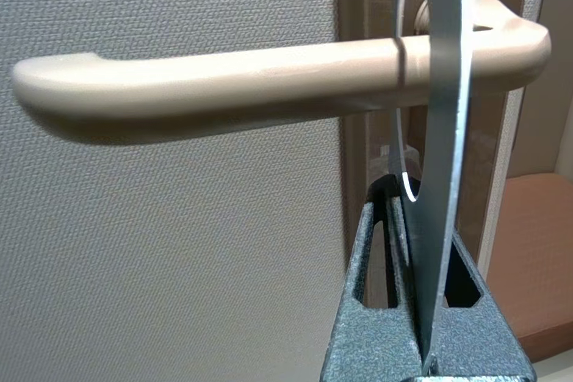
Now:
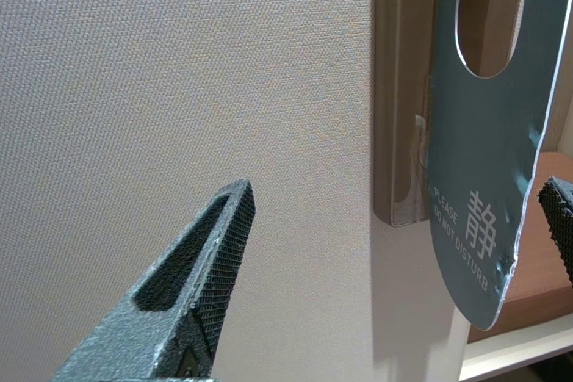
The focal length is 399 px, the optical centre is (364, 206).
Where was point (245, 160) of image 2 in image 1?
[195, 258]
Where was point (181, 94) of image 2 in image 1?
[111, 194]
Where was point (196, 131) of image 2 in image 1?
[133, 232]
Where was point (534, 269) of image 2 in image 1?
[531, 305]
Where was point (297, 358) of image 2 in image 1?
out of view
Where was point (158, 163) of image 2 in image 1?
[90, 268]
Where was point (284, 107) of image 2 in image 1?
[238, 198]
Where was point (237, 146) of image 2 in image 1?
[184, 244]
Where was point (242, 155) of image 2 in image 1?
[192, 253]
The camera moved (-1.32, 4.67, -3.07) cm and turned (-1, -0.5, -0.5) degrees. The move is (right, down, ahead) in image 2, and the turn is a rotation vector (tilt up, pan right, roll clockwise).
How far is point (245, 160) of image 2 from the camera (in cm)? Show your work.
Same point in image 1: (195, 258)
Lens distortion: small
Corrected for the turn = (195, 258) rotated by (1, 0.5, 0.5) degrees = (199, 249)
Parallax in y = 249 - 160 = 89 px
Pixels from centre = 249 - 206 = 43 px
Depth = (focal length · move down - pixels from centre · move ahead) / parallax = (399 · 4.67 - 43 · (-3.07)) / 89 = (1863.33 - (-132.01)) / 89 = 1995.34 / 89 = 22.4 cm
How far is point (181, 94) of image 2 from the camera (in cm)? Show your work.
Same point in image 1: (111, 194)
Lens distortion: small
Corrected for the turn = (111, 194) rotated by (1, 0.5, 0.5) degrees = (116, 185)
Parallax in y = 185 - 94 = 91 px
Pixels from centre = 185 - 206 = -21 px
Depth = (focal length · move down - pixels from centre · move ahead) / parallax = (399 · 4.67 - (-21) · (-3.07)) / 91 = (1863.33 - 64.47) / 91 = 1798.86 / 91 = 19.8 cm
